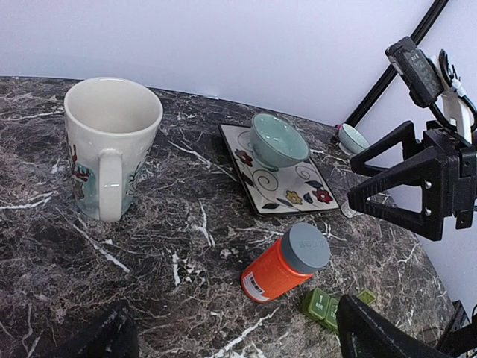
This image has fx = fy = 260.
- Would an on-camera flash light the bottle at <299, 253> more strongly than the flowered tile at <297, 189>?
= yes
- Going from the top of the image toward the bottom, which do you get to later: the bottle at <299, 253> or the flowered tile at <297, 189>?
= the bottle
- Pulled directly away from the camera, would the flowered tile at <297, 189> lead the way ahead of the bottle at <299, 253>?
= yes
